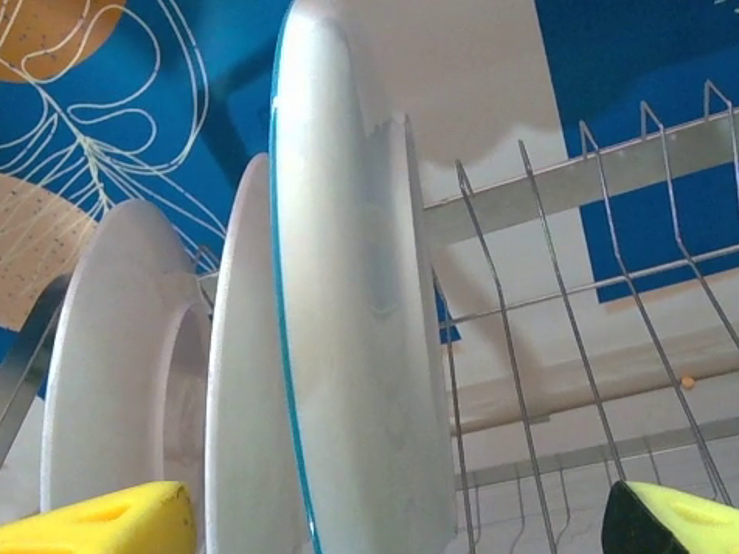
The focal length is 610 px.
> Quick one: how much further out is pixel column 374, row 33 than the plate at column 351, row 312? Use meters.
0.255 meters
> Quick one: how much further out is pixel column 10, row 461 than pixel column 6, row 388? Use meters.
0.439 meters
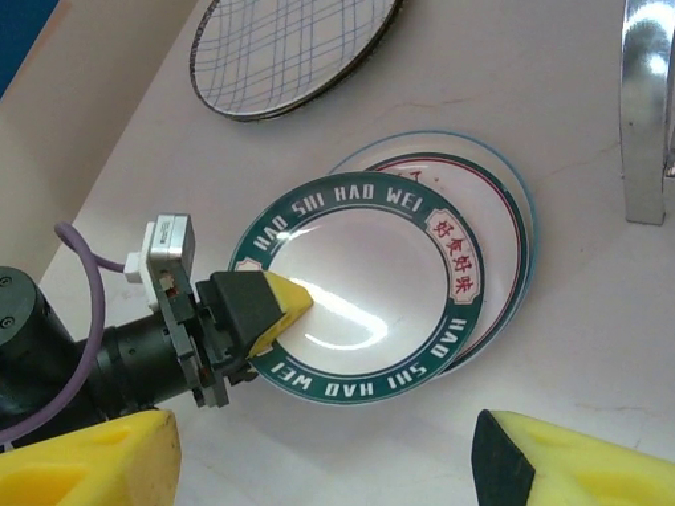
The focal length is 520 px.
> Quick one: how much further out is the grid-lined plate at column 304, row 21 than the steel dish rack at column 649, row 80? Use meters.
0.307 meters
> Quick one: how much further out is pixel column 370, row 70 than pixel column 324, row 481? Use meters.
0.132 meters
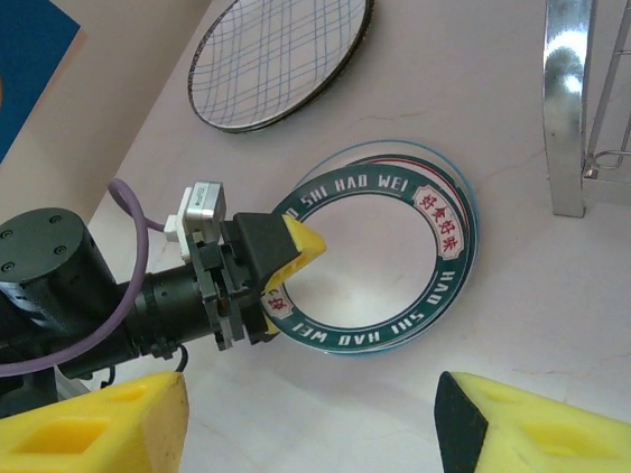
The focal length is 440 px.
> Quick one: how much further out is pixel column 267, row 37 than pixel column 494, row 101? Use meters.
0.160 meters
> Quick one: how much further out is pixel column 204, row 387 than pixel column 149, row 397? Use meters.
0.370 meters
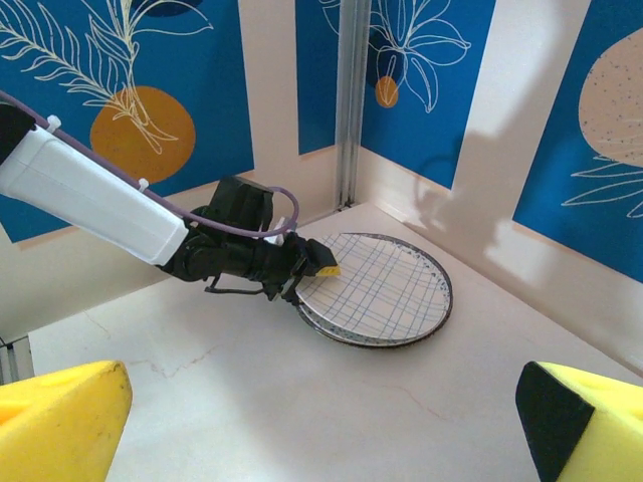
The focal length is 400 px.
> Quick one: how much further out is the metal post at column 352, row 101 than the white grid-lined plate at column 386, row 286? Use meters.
0.168 meters
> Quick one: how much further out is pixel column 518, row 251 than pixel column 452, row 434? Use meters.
0.174 meters
